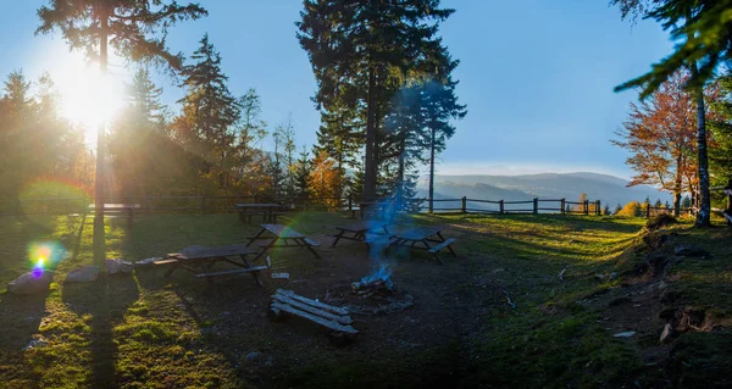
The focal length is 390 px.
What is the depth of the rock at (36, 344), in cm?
511.3
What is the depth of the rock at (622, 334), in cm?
451.2
